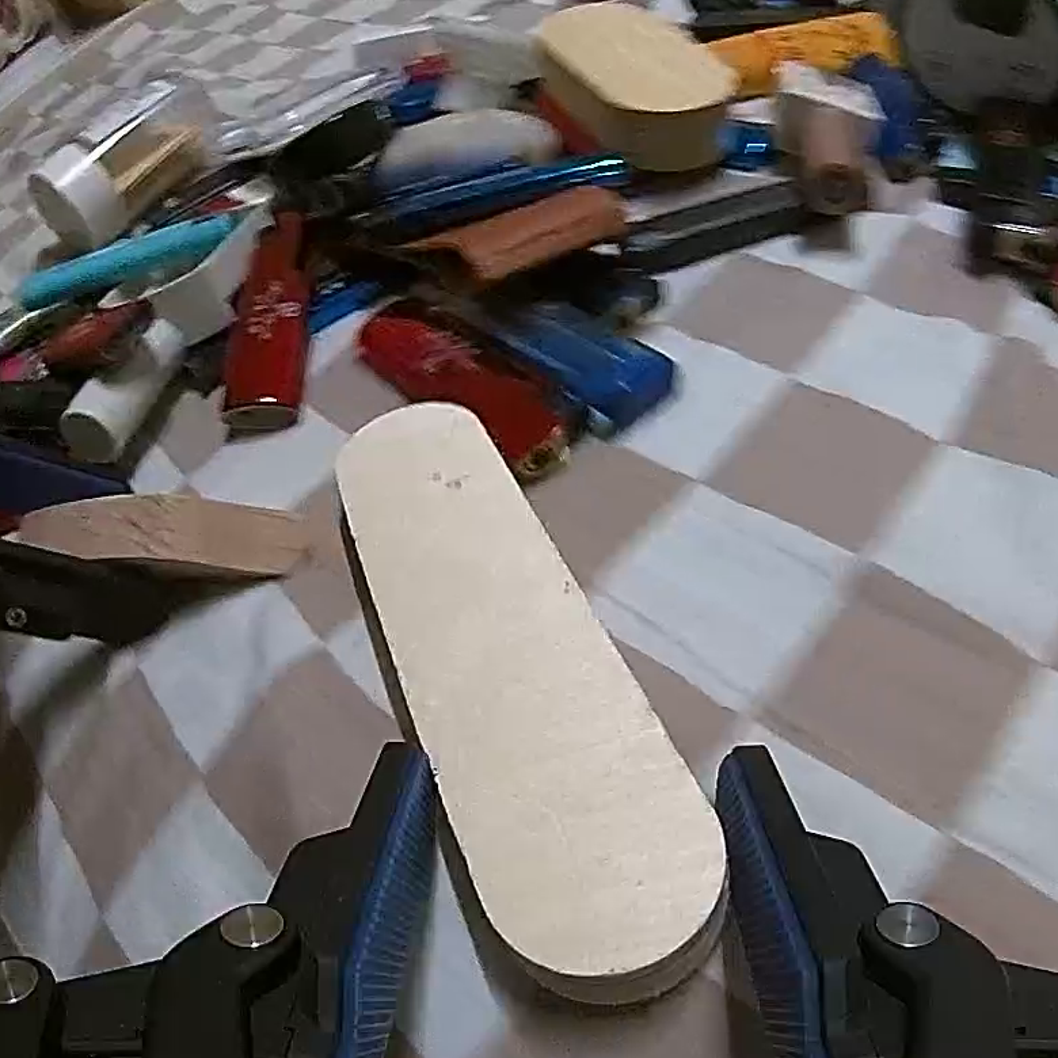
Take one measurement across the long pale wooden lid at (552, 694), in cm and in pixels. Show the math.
Real span ≈ 3.3 cm
Edges: (415, 744), (628, 667)
Span in pixels = √((628 - 415)² + (744 - 667)²) = 226 px
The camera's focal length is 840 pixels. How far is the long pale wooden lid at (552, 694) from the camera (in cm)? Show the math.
Distance from the camera = focal length · real span / span in pixels = 840 · 3.3 / 226 = 12.3 cm
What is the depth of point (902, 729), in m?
0.13
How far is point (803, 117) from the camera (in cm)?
22.2
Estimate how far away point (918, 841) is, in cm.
11.6
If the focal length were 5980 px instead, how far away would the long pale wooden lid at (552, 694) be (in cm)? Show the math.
Distance from the camera = focal length · real span / span in pixels = 5980 · 3.3 / 226 = 87.3 cm
